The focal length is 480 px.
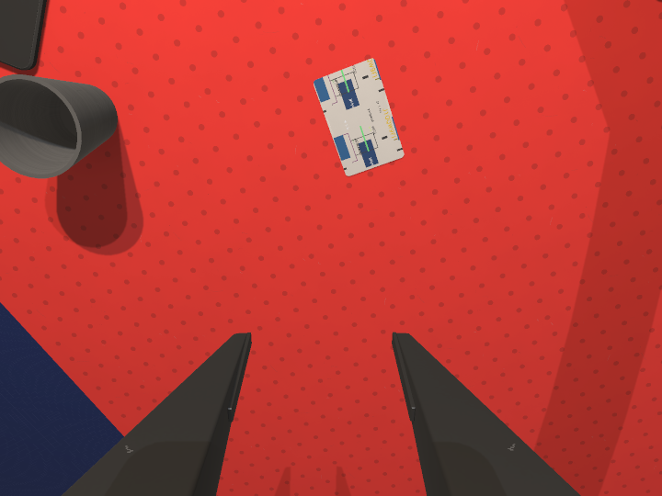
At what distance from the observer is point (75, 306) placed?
48.2 cm

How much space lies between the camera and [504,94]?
1.314 ft

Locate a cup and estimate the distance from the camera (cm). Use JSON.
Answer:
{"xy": [50, 123], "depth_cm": 39.6}

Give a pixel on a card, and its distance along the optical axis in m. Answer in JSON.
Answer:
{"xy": [359, 117], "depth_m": 0.408}

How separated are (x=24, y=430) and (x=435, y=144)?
1.76 m

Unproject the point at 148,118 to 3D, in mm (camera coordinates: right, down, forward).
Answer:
(-156, -111, 412)

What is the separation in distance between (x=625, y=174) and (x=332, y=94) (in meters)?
0.27

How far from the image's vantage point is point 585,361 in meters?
0.50

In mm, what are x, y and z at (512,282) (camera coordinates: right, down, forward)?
(176, 33, 465)

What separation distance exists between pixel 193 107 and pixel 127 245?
149 millimetres

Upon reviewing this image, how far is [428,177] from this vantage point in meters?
0.43

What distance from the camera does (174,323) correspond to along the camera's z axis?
0.49 m

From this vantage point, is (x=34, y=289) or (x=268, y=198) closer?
(x=268, y=198)

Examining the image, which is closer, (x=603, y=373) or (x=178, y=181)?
(x=178, y=181)

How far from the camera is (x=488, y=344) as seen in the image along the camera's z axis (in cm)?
49.2

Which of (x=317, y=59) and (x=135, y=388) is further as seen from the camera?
(x=135, y=388)

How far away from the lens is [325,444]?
544 mm

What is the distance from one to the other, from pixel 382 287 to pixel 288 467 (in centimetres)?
25.6

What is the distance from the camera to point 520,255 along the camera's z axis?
1.492 ft
